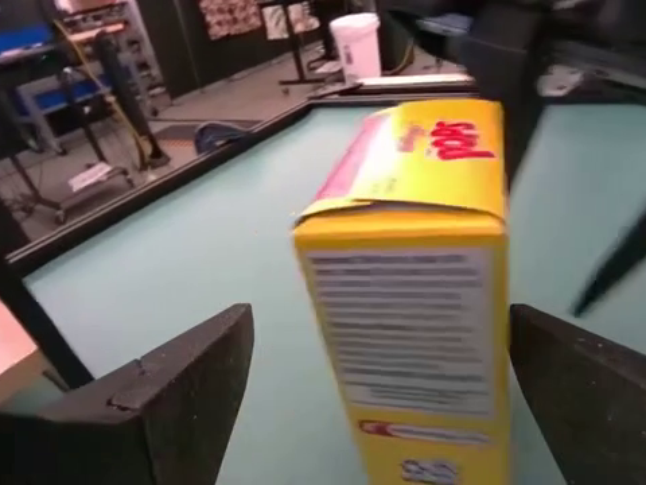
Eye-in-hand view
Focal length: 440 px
the surface at (543, 425)-to-surface at (205, 279) depth gap ... 226 mm
the surface at (497, 442)-to-surface at (588, 142) depth gap ... 252 mm
the surface at (199, 298)-to-surface at (28, 179) depth gap ... 3036 mm
depth at the surface at (31, 85) ... 3012 mm
